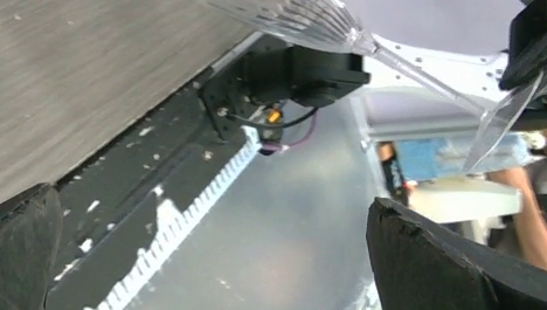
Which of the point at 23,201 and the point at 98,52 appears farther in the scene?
the point at 98,52

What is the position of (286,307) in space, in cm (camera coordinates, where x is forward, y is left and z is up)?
(68.9, -1.6, -20.3)

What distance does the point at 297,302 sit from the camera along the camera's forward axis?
713 mm

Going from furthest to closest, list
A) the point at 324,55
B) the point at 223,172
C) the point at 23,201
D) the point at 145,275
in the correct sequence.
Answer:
1. the point at 223,172
2. the point at 324,55
3. the point at 145,275
4. the point at 23,201

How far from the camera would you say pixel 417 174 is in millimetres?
1018

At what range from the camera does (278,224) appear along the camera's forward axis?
68.1 centimetres

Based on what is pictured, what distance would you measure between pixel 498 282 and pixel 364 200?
85.1 cm

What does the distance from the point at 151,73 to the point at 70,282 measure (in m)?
0.213

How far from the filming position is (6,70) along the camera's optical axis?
1.207 ft

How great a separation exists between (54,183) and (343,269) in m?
0.547

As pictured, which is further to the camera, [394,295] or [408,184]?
[408,184]

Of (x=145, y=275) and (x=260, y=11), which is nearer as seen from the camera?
(x=260, y=11)

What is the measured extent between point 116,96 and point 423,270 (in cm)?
40.0

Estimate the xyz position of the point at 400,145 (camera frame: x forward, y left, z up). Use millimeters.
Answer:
(985, -238, 19)

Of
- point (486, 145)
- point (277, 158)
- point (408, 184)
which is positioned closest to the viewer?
point (486, 145)

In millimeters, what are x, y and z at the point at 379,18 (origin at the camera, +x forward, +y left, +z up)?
(852, -174, 228)

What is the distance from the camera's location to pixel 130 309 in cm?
46.0

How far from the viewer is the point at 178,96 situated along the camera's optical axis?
528mm

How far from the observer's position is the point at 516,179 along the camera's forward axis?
45.56 inches

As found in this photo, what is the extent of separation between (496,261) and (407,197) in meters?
0.997

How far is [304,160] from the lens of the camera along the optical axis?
0.752 meters

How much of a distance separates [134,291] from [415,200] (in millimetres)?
745

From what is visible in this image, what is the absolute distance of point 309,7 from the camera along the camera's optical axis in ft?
0.853
